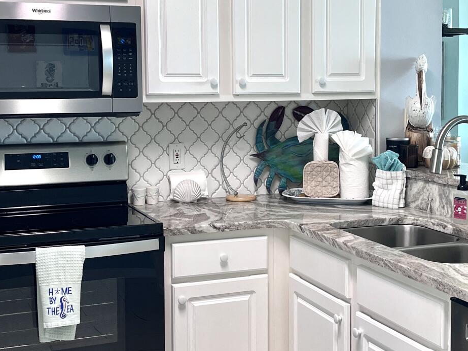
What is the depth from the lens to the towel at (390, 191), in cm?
330.7
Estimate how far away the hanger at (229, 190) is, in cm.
357.2
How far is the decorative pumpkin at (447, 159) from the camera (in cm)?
326.6
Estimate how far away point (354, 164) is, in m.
3.461
